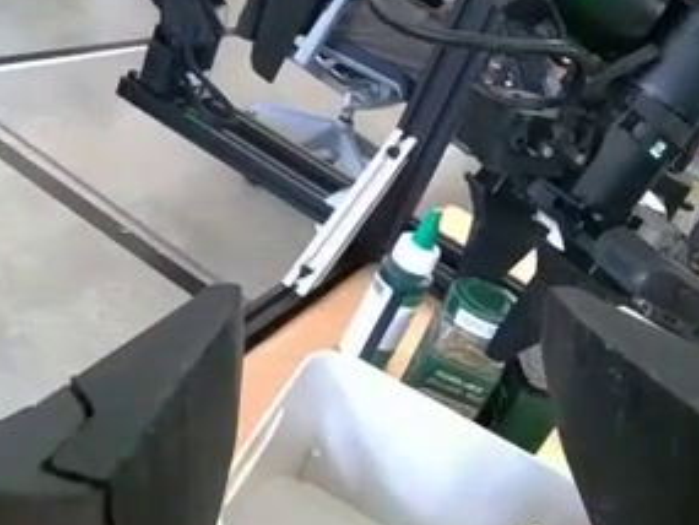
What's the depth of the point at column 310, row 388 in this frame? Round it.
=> Its depth is about 39 centimeters.
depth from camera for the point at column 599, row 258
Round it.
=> Close to 37 centimeters.
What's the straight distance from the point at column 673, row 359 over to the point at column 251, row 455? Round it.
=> About 29 centimeters apart.
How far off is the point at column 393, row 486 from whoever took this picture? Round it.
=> The depth is 42 centimeters.
